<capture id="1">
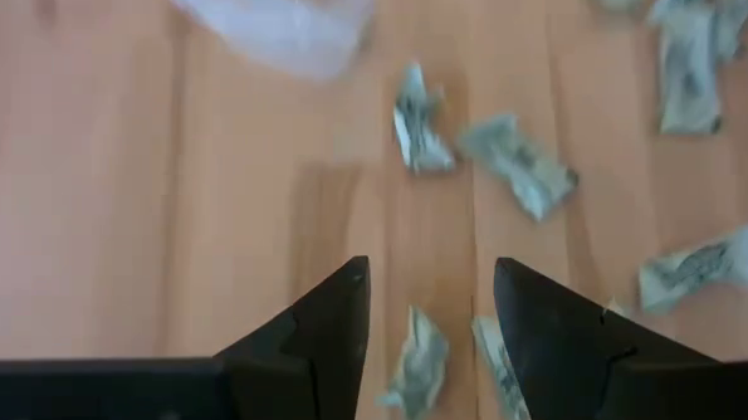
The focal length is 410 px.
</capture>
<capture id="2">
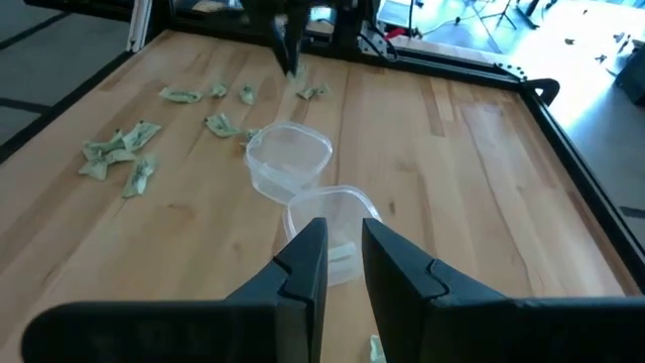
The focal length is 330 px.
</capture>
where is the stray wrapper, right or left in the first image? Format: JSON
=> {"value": "right"}
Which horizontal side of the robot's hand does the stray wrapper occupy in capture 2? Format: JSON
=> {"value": "left"}
